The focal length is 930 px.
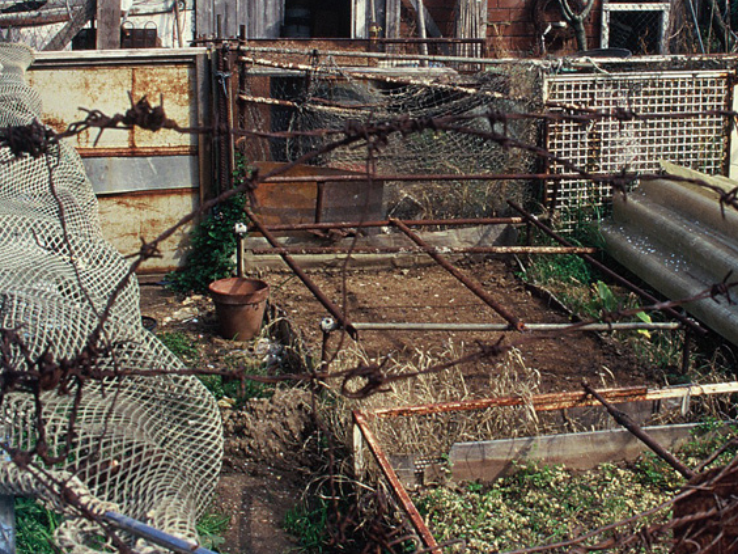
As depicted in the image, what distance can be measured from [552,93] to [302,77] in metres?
2.38

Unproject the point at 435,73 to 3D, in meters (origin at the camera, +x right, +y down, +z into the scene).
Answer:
(0.60, -1.84, 8.38)

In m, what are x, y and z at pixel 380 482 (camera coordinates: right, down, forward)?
(0.05, 0.86, 3.95)

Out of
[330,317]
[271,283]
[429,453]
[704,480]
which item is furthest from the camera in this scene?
[271,283]

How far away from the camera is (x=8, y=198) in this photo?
404 centimetres

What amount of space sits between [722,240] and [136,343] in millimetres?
4741

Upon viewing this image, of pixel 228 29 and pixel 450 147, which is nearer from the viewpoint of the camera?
pixel 450 147

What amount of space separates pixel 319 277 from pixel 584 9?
20.2ft

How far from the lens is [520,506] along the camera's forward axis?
4214 millimetres

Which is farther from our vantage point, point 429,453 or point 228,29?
point 228,29

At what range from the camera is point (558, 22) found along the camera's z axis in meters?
13.1

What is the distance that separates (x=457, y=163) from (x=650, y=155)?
1642 millimetres

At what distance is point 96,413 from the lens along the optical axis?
2.46 metres

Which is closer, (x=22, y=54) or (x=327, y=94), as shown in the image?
(x=22, y=54)

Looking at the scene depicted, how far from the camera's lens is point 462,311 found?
692 centimetres

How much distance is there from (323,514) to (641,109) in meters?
4.79

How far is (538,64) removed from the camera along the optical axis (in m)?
7.42

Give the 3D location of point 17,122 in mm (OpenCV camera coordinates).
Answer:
(-2034, -901, 5524)

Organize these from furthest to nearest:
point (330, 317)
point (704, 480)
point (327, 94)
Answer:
point (327, 94), point (330, 317), point (704, 480)

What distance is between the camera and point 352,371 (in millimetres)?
1751

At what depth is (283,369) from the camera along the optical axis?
5.94 metres

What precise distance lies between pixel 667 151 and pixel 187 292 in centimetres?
412

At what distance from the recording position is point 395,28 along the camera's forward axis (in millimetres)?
12919
